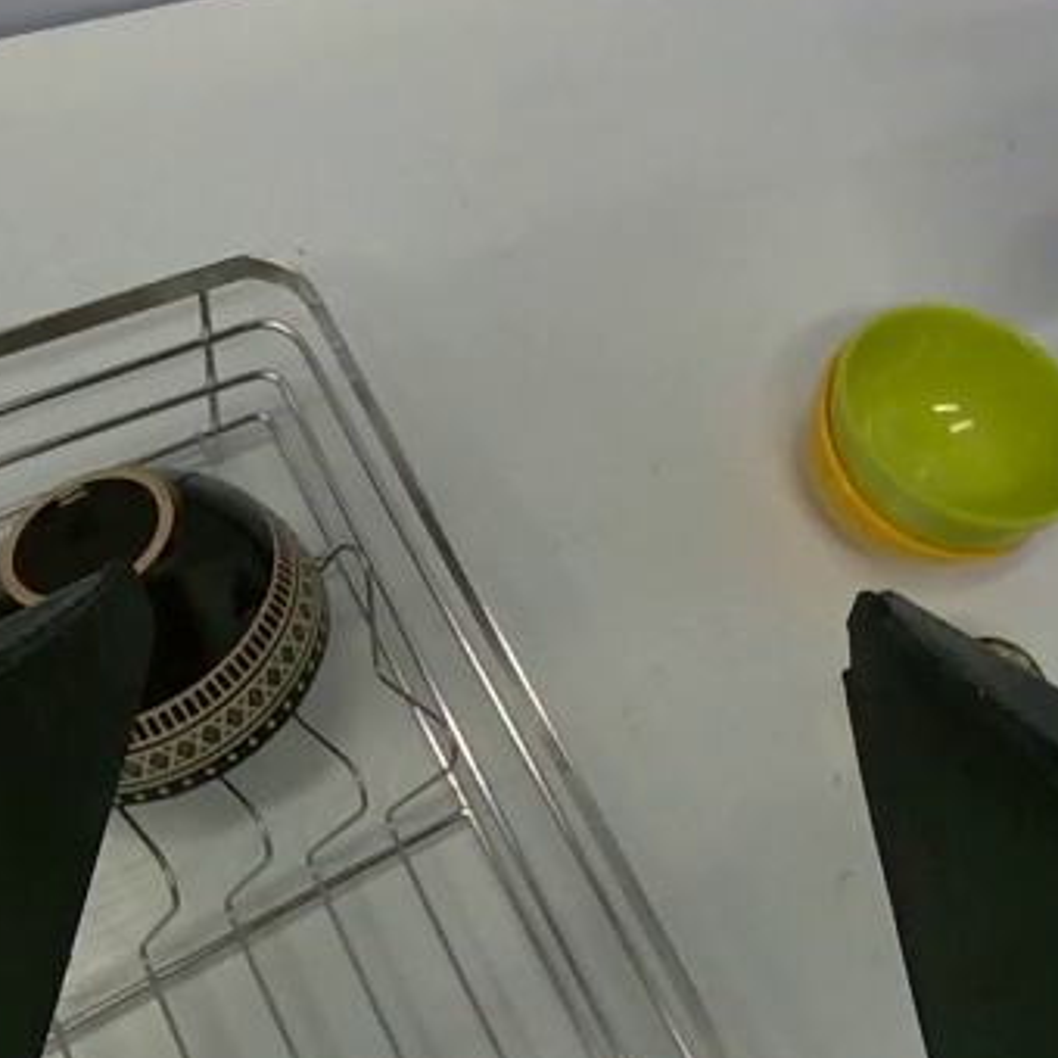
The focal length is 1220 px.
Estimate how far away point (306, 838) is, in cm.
43.8
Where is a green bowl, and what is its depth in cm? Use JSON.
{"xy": [966, 427], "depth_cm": 53.2}
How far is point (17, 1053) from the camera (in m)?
0.114
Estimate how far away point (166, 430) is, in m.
0.485
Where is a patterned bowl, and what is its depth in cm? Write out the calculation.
Pixel: (231, 583)
Edges: (59, 488), (266, 737)
Size in pixels = √((266 - 59)² + (737 - 488)²) = 324 px
True size ≈ 9.7 cm
Distance from the camera = focal length · true size / size in pixels = 1220 · 9.7 / 324 = 36.5 cm
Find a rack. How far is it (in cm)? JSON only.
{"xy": [378, 972], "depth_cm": 42.6}
